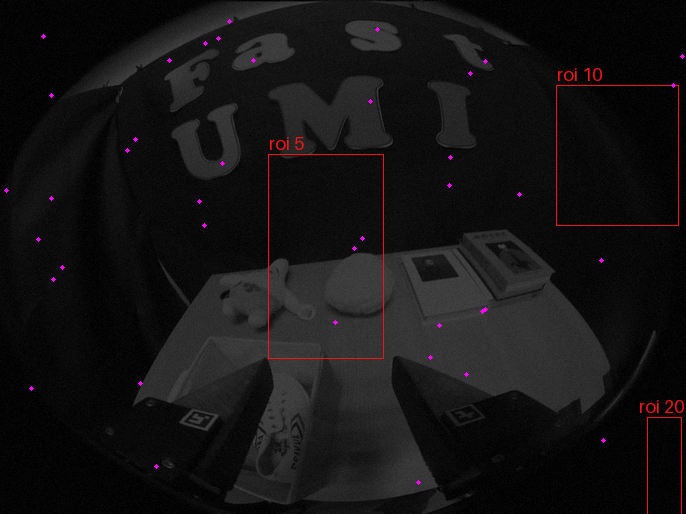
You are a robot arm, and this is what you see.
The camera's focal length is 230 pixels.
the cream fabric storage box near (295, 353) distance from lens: 0.281 m
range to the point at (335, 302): 0.499 m
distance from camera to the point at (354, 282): 0.490 m
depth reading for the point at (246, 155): 0.657 m
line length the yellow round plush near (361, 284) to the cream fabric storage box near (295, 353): 0.242 m
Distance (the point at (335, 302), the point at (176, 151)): 0.830 m
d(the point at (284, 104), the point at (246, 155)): 0.230 m
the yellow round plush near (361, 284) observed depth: 0.486 m
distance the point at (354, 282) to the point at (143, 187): 0.965 m
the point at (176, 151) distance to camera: 0.616 m
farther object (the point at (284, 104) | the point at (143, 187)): the point at (143, 187)
